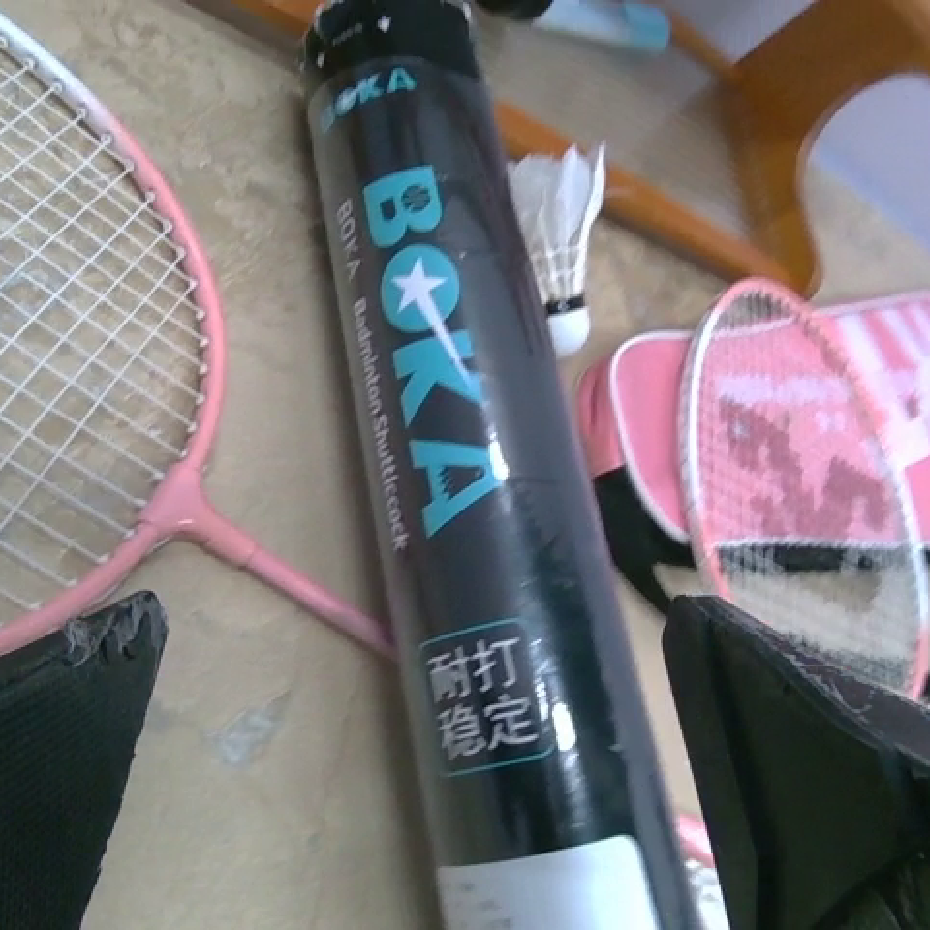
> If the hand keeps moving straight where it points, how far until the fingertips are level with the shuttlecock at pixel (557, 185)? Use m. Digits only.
0.224
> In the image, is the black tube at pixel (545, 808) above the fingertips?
no
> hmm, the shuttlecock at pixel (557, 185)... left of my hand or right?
right
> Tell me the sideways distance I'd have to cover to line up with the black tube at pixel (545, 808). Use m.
right: 0.025
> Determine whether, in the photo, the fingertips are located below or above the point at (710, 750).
above
